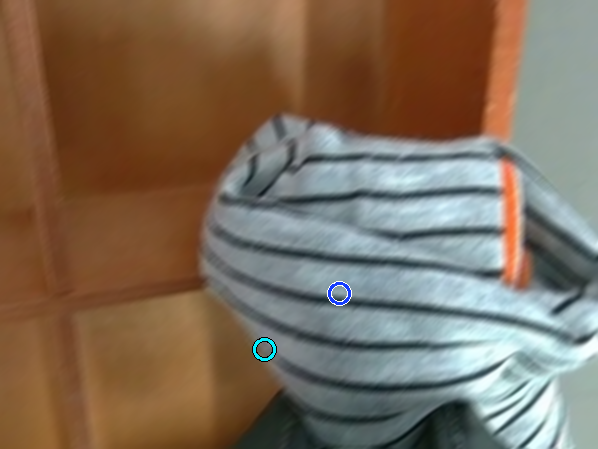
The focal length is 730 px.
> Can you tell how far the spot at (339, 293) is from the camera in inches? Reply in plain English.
In camera coordinates, the spot at (339, 293) has a depth of 4.1 in.
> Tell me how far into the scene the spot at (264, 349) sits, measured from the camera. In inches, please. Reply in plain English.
The camera is separated from the spot at (264, 349) by 4.5 in.
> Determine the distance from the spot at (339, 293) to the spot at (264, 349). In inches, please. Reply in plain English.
A straight line from the spot at (339, 293) to the spot at (264, 349) would be 0.7 in long.
